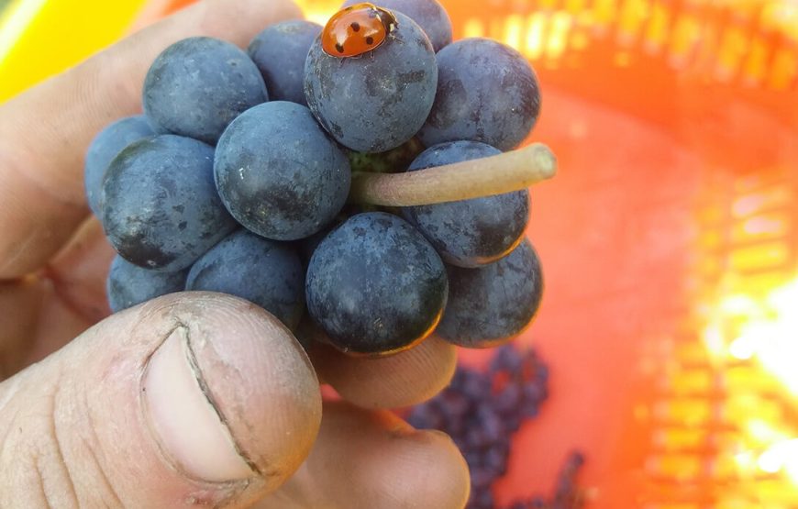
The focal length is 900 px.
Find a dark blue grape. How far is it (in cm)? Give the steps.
Pixel: (376, 285)
Opposite edges: (354, 215), (396, 349)
Apparent size = √((396 - 354)² + (349 - 215)²) = 140 px
Real size ≈ 1.4 cm
Distance from the camera = focal length · real size / apparent size = 900 · 1.4 / 140 = 9.0 cm
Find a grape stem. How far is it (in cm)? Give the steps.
Pixel: (456, 180)
Opposite edges: (349, 196), (555, 163)
Apparent size = √((555 - 349)² + (196 - 163)²) = 209 px
Real size ≈ 1.9 cm
Distance from the camera = focal length · real size / apparent size = 900 · 1.9 / 209 = 8.2 cm
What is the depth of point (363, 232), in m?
0.09
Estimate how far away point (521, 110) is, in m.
0.10
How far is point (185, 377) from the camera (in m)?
0.09
